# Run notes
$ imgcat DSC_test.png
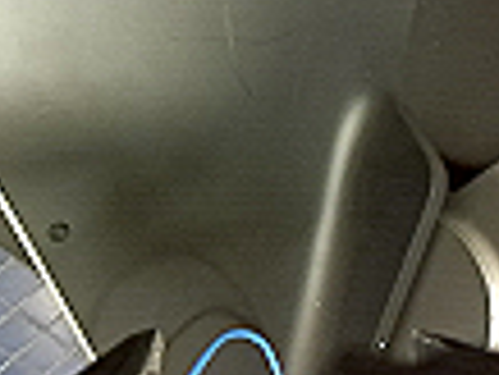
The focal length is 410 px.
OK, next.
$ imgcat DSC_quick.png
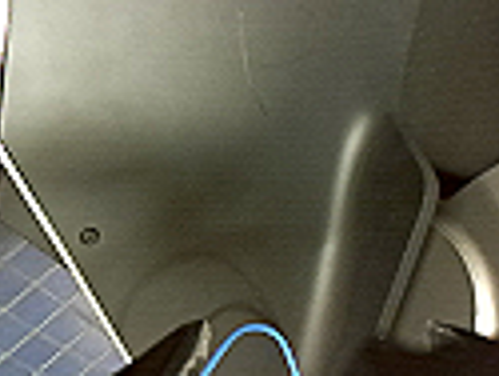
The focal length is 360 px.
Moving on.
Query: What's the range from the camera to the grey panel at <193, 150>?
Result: approx. 193 mm
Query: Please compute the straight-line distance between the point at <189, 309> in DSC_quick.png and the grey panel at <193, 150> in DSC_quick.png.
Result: approx. 93 mm
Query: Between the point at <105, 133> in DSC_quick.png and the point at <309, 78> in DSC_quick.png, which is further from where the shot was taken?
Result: the point at <309, 78> in DSC_quick.png
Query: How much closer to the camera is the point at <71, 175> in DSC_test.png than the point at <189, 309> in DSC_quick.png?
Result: 30 mm
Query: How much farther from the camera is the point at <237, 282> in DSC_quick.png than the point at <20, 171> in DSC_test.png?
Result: 50 mm
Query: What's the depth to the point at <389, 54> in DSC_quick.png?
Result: approx. 229 mm
